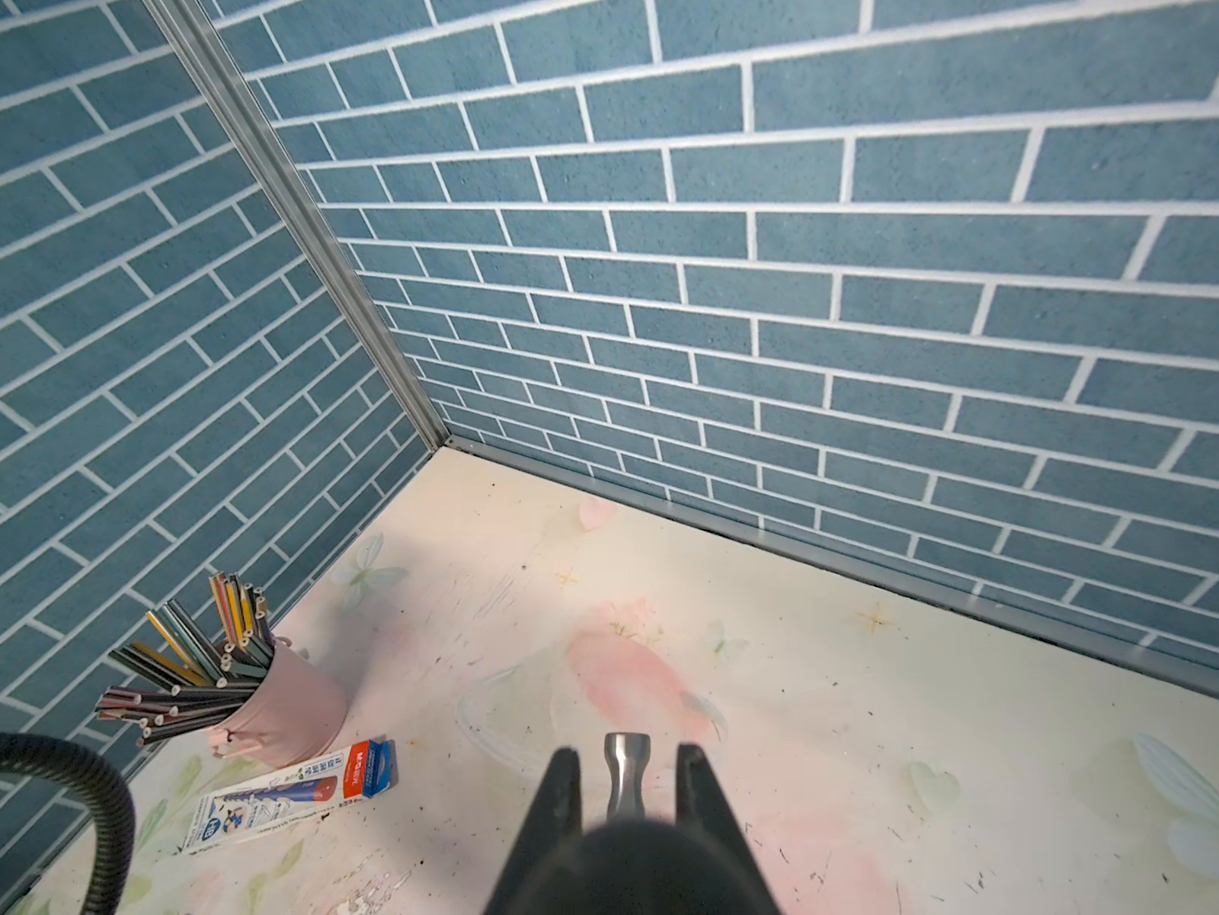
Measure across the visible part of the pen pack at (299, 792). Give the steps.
Actual size ≈ 21.0 cm
Edges: (189, 830), (396, 759)
Size in pixels = √((396 − 189)² + (830 − 759)²) = 219 px
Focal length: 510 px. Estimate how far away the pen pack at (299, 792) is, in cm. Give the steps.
Distance from the camera = focal length × actual size / size in pixels = 510 × 21.0 / 219 = 48.9 cm
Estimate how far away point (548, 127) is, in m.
0.405
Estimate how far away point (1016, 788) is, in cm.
39.5
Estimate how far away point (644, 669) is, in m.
0.517
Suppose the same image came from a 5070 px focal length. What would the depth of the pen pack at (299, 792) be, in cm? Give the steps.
Distance from the camera = focal length × actual size / size in pixels = 5070 × 21.0 / 219 = 486.2 cm
